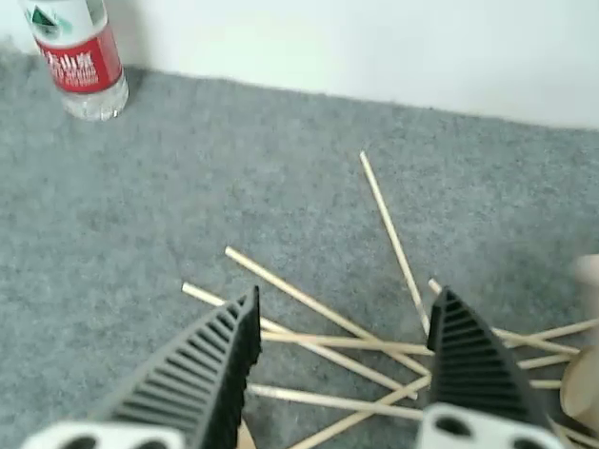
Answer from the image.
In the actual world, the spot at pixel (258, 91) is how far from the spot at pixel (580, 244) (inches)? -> 13.9 inches
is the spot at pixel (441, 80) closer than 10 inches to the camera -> No
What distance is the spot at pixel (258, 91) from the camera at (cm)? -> 48.1 centimeters
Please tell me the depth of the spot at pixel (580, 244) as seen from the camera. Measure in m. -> 0.380 meters
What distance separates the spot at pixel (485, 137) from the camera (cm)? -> 45.8 centimeters
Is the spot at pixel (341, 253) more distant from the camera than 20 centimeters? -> Yes
